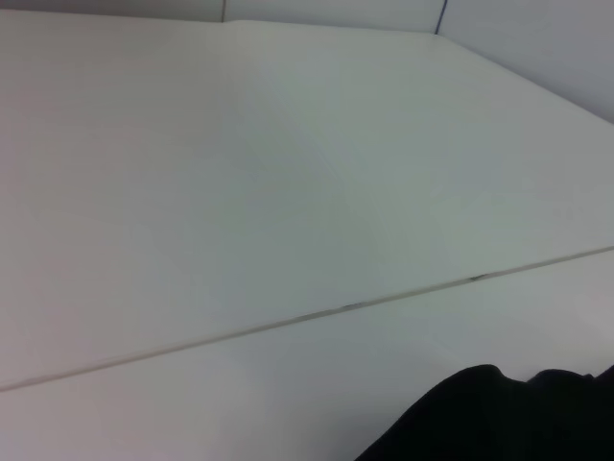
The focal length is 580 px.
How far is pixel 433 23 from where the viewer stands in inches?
40.67

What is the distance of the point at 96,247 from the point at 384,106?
42.2 centimetres

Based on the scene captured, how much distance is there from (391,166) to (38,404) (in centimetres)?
37.4

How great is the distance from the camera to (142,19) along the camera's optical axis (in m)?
0.774

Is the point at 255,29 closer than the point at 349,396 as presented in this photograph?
No

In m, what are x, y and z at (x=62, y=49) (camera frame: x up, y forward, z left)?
(0.195, 0.624, 0.251)

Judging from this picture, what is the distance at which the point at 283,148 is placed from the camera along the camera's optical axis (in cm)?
53.1

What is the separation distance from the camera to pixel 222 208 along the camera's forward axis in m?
0.424

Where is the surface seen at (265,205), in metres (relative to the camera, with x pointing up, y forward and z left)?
(0.022, 0.441, 0.027)

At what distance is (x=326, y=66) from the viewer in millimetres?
763

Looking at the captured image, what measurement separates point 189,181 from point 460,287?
0.702 ft

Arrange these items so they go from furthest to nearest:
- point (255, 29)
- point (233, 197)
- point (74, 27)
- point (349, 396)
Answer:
point (255, 29) → point (74, 27) → point (233, 197) → point (349, 396)

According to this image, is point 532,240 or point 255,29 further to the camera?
point 255,29

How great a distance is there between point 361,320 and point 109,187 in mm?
203

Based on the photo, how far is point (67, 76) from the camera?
0.568 m

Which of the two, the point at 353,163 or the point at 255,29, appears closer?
the point at 353,163

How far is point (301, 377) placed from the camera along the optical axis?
30.4 cm

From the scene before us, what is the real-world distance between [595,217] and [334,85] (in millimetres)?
326

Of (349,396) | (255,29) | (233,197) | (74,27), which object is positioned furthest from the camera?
(255,29)

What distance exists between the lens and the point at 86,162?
44.0 centimetres

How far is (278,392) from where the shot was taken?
29.3 cm

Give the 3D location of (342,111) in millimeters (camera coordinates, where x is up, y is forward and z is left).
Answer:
(134, 640, -45)

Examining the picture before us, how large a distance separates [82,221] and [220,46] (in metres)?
0.432
